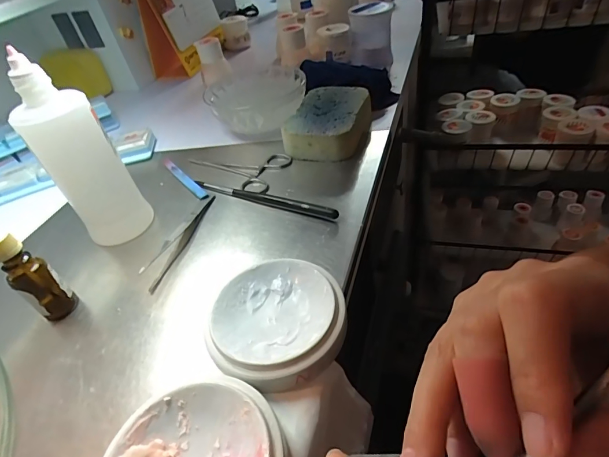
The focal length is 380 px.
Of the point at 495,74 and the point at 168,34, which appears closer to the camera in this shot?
the point at 168,34

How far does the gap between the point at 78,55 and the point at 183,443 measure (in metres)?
0.660

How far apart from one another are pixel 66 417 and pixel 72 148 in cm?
19.5

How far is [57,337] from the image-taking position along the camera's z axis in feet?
0.913

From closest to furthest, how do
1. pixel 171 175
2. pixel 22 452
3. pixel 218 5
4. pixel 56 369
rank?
pixel 22 452
pixel 56 369
pixel 171 175
pixel 218 5

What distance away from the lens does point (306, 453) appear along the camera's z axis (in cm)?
19.5

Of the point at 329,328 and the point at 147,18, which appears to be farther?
the point at 147,18

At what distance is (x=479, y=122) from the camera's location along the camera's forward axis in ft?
2.469

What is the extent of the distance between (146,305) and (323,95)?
309 mm

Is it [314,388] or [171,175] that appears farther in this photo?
[171,175]

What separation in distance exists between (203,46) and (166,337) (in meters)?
0.483

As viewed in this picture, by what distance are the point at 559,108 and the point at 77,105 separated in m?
0.811

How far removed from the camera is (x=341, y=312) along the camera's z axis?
0.237m

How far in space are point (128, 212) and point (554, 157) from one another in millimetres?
717

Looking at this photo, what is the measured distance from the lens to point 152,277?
0.308 metres

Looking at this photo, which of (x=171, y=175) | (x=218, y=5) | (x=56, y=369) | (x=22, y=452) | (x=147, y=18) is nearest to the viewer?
(x=22, y=452)

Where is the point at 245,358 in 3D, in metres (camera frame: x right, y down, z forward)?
(-0.034, 0.075, 0.218)

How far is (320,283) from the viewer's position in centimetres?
25.5

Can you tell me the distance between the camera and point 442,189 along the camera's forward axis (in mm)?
1009

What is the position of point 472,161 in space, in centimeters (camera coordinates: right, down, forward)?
(32.8, -12.9, 73.6)

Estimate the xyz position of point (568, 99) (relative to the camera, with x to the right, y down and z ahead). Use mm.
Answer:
(529, -257, 757)

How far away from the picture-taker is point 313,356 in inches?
8.53

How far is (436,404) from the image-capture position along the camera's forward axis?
0.120 m
